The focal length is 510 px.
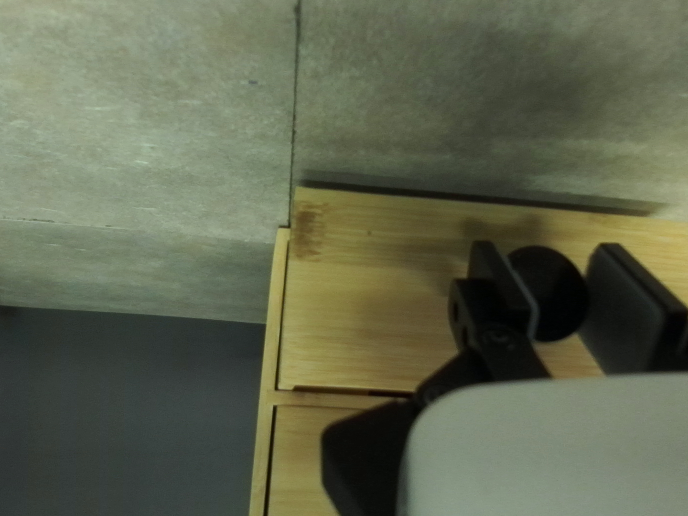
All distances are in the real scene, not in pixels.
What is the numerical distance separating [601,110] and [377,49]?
6.9 cm

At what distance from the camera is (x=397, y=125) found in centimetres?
16.1

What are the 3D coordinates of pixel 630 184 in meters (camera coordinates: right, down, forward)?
(0.107, -0.028, 0.194)

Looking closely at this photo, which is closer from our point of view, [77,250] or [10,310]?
[77,250]

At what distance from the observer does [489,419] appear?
7.5cm

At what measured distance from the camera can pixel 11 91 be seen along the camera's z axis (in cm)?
15.3

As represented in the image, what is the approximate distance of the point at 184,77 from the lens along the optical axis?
14.1 centimetres

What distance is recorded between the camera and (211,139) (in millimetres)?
175

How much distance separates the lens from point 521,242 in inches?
7.49

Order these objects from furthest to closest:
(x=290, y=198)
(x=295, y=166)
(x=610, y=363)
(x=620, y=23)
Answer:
(x=290, y=198)
(x=295, y=166)
(x=610, y=363)
(x=620, y=23)

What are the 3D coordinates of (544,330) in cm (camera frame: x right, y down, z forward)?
(6.0, 2.2, 15.4)

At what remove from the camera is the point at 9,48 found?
0.437 ft

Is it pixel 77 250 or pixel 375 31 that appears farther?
pixel 77 250

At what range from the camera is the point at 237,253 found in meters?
0.31

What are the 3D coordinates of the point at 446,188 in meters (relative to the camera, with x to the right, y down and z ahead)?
(0.041, -0.027, 0.205)

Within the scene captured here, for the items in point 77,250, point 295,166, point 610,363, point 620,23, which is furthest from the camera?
point 77,250

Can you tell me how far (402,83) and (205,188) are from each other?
10.8 centimetres

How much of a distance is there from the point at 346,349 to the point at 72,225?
7.32 inches

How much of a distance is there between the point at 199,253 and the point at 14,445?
410mm

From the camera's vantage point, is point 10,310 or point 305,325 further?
point 10,310

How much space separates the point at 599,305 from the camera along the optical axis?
150mm

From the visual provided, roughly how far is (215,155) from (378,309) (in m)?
0.08

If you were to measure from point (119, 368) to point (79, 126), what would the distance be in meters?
0.46
